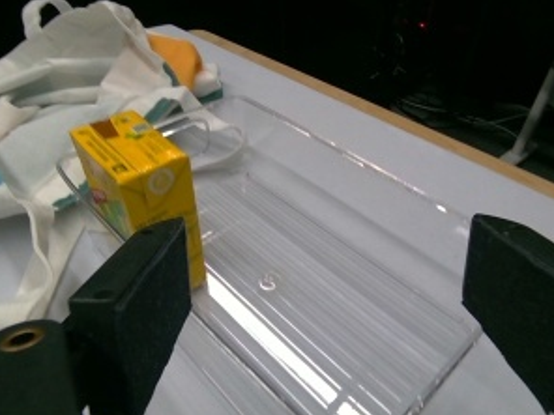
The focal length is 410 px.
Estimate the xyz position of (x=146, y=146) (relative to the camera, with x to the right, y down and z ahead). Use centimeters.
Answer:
(-6.9, -3.3, 22.1)

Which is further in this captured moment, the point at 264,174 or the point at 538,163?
the point at 538,163

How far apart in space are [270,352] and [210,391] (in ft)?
0.142

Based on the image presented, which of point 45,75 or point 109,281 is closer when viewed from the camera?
point 109,281

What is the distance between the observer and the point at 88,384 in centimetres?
6.8

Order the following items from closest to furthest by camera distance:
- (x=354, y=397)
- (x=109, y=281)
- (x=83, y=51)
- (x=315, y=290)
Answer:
(x=109, y=281) → (x=354, y=397) → (x=315, y=290) → (x=83, y=51)

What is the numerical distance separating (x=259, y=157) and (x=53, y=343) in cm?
36.9

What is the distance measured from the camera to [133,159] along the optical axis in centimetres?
21.2

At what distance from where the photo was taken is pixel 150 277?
7.6 cm

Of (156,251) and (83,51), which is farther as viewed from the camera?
(83,51)

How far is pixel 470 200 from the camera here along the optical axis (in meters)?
0.375

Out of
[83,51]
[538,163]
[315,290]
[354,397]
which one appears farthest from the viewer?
[538,163]

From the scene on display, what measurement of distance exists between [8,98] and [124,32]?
0.447 ft

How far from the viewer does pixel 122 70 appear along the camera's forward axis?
1.453ft

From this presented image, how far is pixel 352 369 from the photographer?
24.5 centimetres

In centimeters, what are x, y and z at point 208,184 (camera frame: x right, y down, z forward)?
(-6.4, -2.2, 38.6)

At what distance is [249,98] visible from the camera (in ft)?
1.719

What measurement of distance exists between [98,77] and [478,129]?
177.2 cm

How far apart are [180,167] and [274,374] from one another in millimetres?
134

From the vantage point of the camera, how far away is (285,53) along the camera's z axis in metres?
1.673

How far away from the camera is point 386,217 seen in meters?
0.355

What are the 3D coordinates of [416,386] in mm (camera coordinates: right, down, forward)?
(83, 107, 237)

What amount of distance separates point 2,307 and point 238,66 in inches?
18.11
